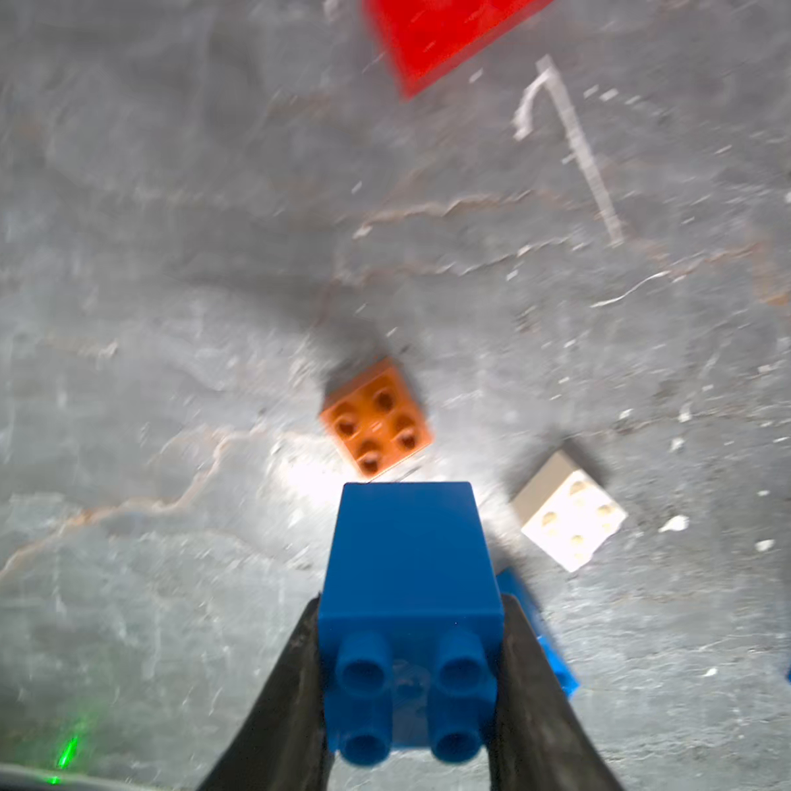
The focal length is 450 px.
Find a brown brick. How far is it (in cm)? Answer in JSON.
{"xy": [378, 418], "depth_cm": 15.8}
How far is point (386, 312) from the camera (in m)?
0.172
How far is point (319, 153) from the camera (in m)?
0.157
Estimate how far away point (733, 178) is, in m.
0.176
